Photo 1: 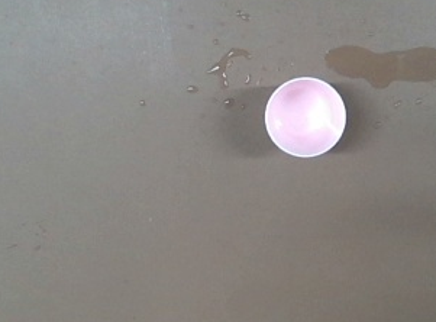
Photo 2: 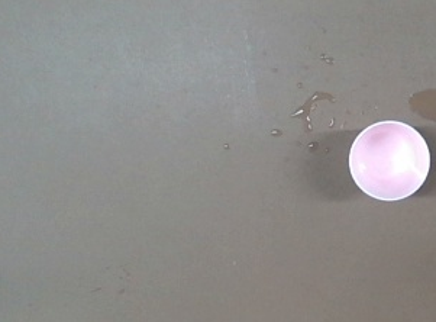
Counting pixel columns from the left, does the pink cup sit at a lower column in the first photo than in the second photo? yes
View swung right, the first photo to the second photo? no
